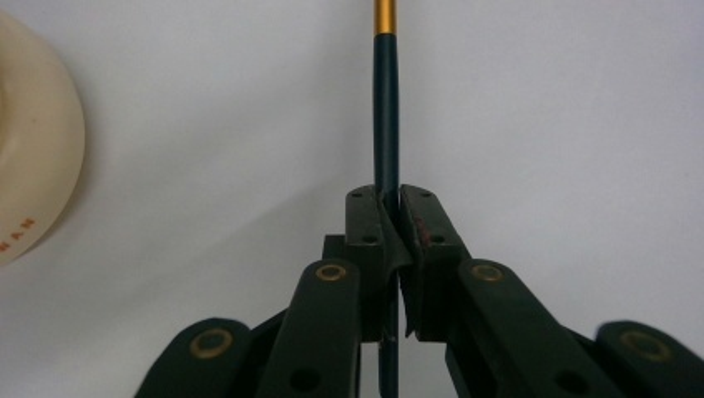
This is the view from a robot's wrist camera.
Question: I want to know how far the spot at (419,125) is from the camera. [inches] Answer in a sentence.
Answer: The camera sees the spot at (419,125) at a depth of 5.6 in.

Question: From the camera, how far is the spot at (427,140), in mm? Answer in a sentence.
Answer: The spot at (427,140) has a depth from the camera of 142 mm.

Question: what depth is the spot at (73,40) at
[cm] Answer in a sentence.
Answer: The camera is separated from the spot at (73,40) by 14.4 cm.

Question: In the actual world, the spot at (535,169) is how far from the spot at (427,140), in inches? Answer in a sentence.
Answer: The 3D distance between the spot at (535,169) and the spot at (427,140) comes to 1.7 in.

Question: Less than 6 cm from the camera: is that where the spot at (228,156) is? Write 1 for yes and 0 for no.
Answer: 0

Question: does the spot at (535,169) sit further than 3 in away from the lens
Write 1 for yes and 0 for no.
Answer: 1

